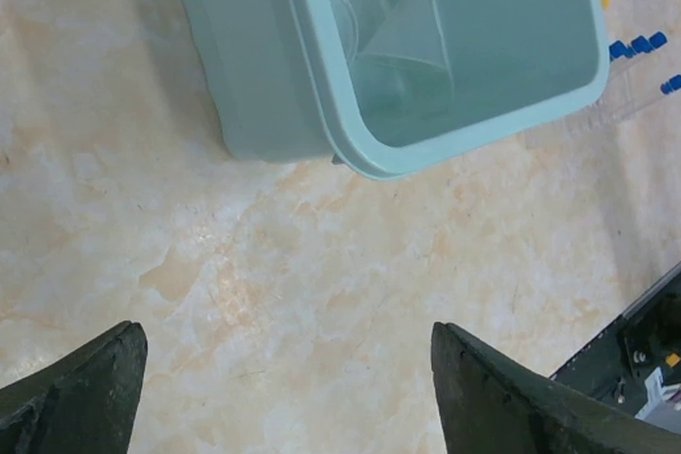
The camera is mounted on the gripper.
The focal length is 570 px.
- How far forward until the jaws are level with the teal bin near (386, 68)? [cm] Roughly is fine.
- 31 cm ahead.
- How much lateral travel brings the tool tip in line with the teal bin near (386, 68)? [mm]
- 75 mm right, approximately.
